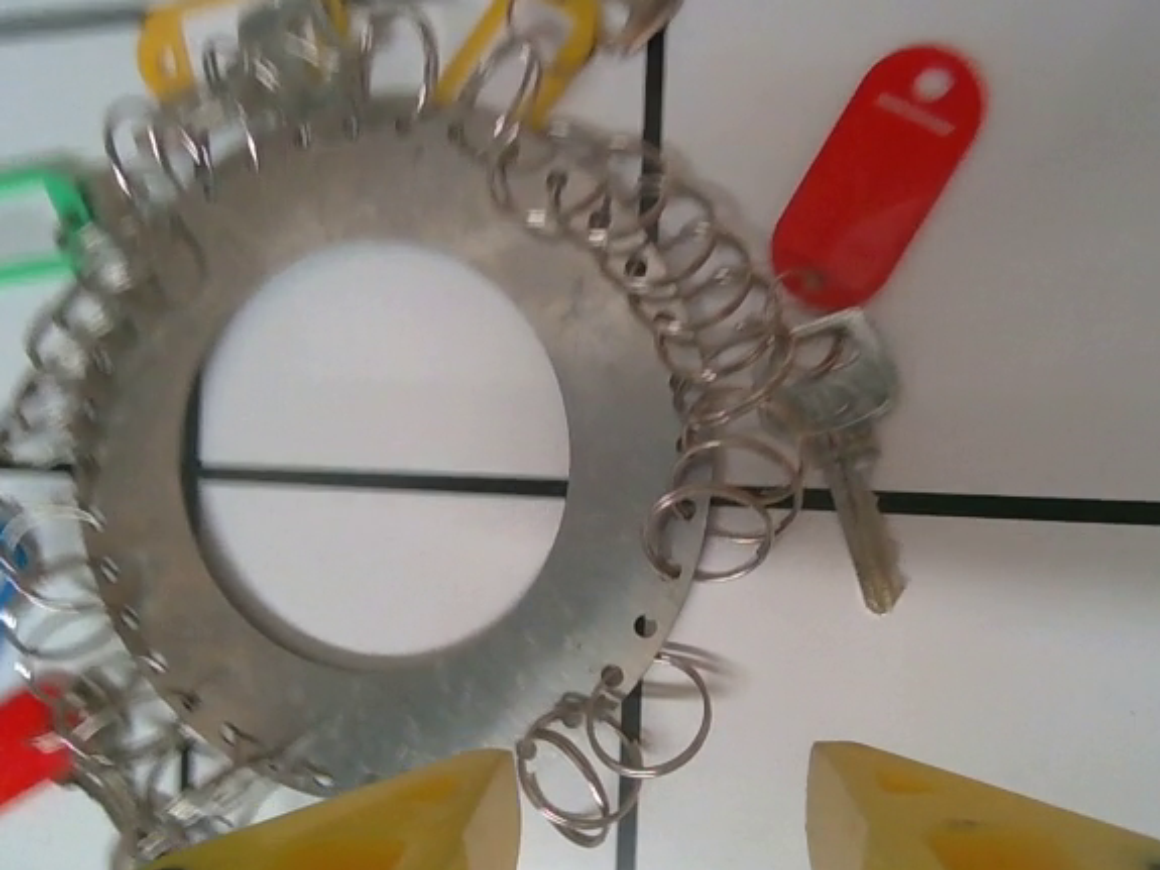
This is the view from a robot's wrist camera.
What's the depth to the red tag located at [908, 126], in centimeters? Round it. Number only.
14
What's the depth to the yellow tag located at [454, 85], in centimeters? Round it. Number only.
16
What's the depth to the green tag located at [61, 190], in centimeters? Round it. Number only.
17
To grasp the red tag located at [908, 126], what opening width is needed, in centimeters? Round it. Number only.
2
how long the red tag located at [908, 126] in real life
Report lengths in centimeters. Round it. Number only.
5
